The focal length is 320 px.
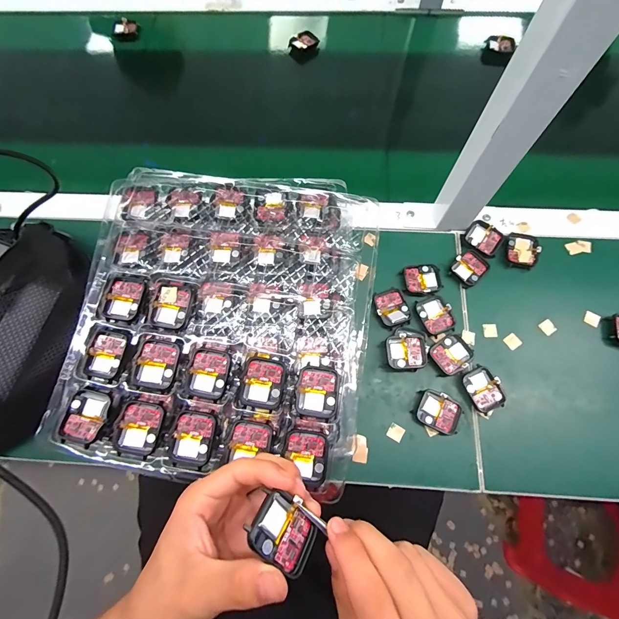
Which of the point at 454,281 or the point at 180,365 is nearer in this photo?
the point at 180,365

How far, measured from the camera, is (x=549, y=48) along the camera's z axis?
21.4cm

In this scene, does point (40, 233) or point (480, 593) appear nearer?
point (40, 233)

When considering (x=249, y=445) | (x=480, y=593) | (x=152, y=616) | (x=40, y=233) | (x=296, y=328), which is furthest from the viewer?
(x=480, y=593)

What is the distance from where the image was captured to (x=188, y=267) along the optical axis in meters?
0.328

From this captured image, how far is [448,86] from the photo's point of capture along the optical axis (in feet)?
2.090

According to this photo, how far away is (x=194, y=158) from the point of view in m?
0.488

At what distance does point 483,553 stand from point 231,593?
3.496 ft

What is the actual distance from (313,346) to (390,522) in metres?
0.393

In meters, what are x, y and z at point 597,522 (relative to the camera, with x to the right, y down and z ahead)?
(0.851, 0.631, 0.942)

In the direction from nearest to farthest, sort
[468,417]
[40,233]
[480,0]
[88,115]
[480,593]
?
[468,417], [40,233], [480,0], [88,115], [480,593]

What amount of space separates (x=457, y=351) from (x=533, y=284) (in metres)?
0.135

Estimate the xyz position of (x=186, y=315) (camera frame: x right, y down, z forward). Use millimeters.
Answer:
(-118, 6, 306)

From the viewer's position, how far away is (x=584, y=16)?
197 millimetres

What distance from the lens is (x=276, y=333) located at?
0.309 metres

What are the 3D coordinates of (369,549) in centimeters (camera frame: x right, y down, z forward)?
(3.6, 14.4, 19.1)

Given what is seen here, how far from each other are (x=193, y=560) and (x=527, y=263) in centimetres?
44.2

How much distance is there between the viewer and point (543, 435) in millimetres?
336

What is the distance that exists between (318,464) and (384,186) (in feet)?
1.269

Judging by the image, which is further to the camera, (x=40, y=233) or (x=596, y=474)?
(x=40, y=233)

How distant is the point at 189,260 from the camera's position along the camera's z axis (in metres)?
0.331

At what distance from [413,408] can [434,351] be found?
0.068 metres

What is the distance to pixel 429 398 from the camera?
344 millimetres
